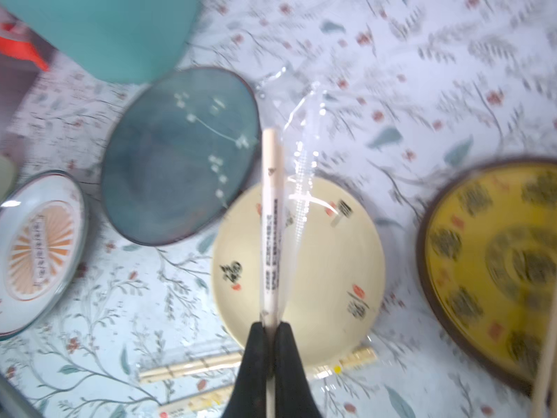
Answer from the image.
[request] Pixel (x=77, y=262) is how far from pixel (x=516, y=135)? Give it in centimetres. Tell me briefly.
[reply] approx 45.7cm
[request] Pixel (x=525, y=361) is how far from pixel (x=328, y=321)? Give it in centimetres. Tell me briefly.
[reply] approx 12.6cm
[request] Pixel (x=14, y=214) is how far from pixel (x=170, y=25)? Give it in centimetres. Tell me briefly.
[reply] approx 34.0cm
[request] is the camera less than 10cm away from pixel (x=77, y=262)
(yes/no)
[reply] no
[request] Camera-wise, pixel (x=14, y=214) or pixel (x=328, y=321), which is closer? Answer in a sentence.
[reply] That's pixel (x=328, y=321).
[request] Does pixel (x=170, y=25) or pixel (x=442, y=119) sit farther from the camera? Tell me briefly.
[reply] Farther: pixel (x=170, y=25)
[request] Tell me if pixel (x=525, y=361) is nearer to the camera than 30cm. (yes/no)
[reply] yes
